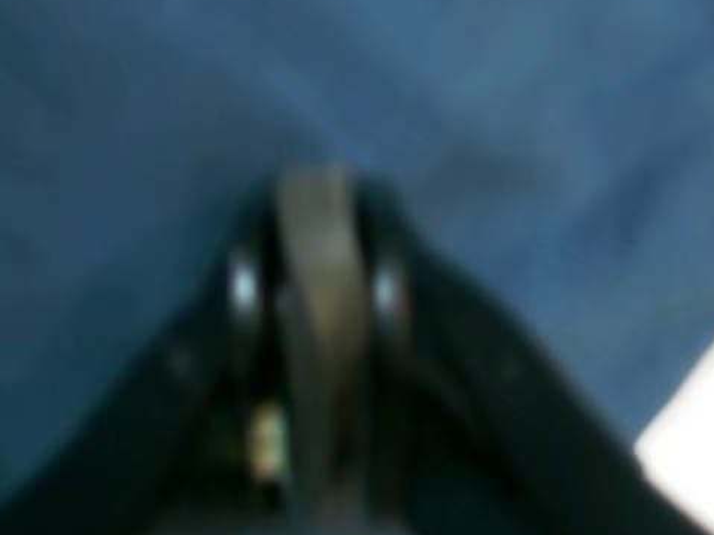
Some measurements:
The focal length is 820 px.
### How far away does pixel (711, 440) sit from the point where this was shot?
13.3 cm

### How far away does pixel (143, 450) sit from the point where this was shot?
7.0 cm

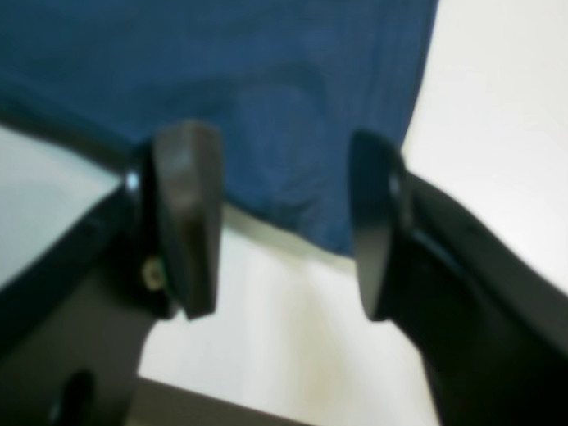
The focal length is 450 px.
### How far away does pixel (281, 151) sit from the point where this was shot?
16.7 cm

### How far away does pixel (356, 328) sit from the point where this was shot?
17.8 cm

